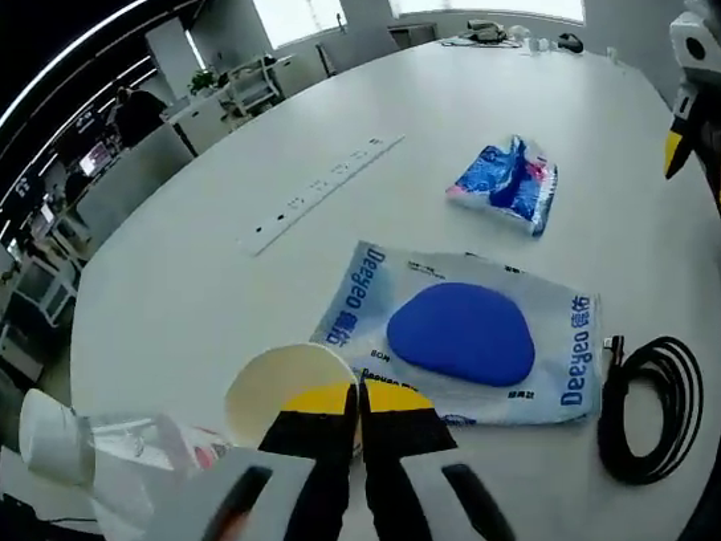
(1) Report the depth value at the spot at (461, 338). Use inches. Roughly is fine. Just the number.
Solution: 7
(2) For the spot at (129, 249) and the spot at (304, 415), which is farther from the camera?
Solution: spot at (129, 249)
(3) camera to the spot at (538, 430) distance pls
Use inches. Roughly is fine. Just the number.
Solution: 5
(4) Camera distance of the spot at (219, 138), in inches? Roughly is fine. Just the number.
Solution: 97
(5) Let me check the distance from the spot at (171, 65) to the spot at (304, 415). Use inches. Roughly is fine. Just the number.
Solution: 235
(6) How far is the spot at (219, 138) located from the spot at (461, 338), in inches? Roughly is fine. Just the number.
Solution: 123
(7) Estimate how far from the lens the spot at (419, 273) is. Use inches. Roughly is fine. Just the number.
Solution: 9
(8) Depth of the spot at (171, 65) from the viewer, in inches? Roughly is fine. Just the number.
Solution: 125
